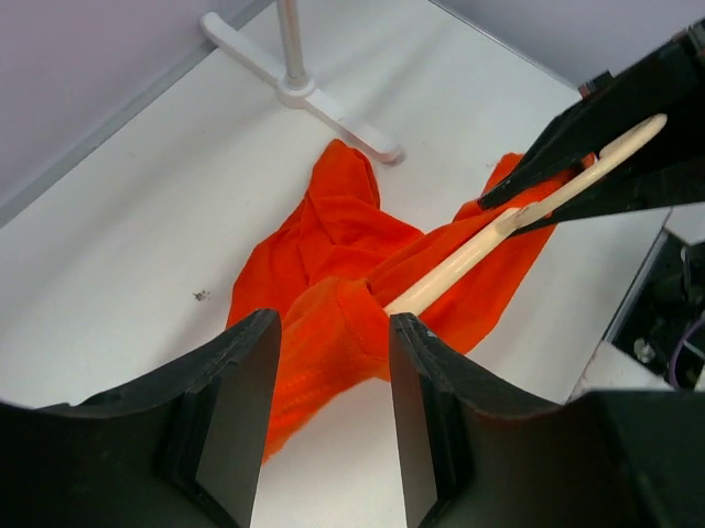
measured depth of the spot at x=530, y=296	22.5 inches
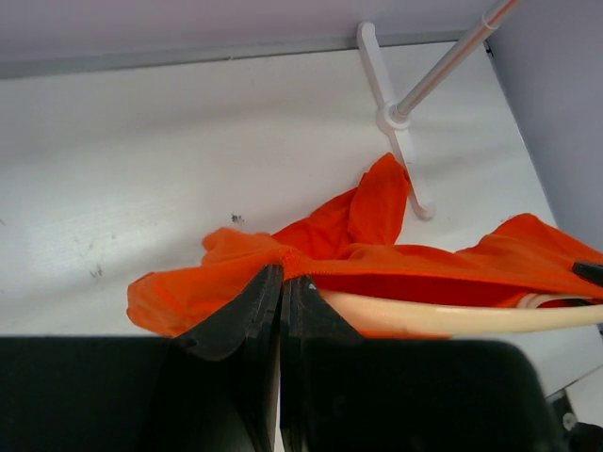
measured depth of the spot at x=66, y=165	19.5 inches
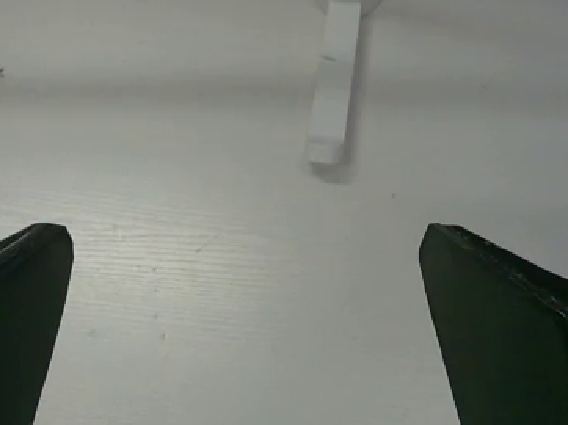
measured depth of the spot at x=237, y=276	18.2 inches
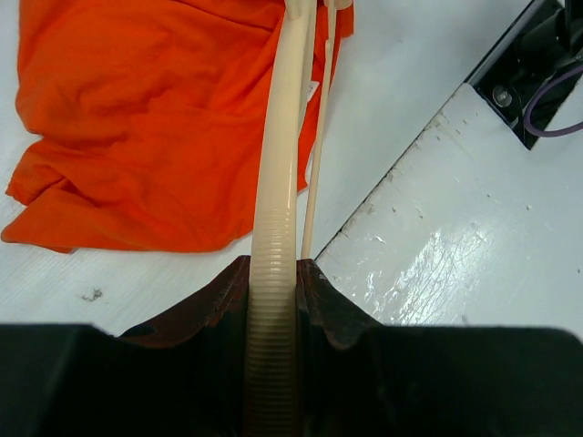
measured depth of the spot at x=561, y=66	17.0 inches
